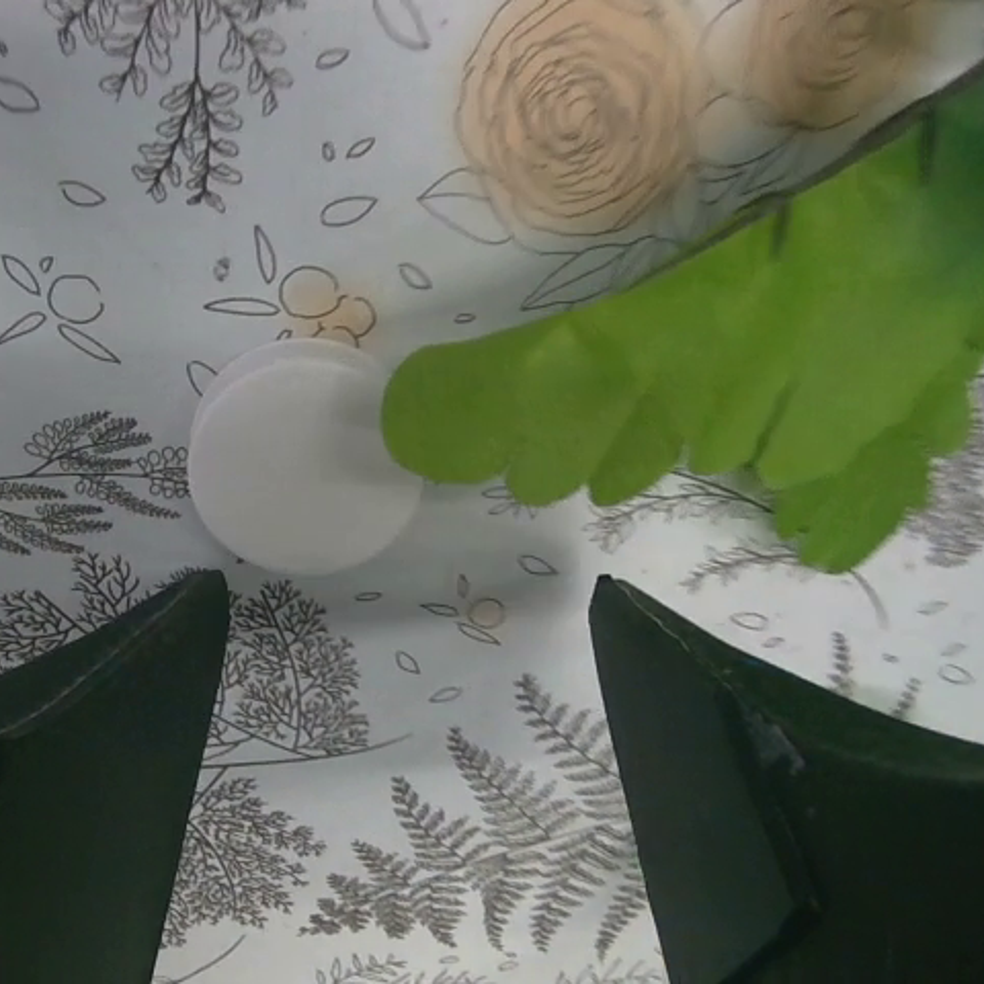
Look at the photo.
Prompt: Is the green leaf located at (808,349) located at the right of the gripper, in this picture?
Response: Yes

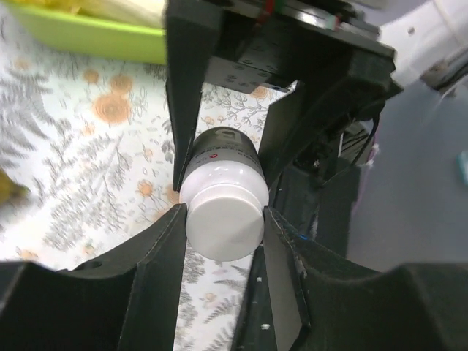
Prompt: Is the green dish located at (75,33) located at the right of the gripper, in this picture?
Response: No

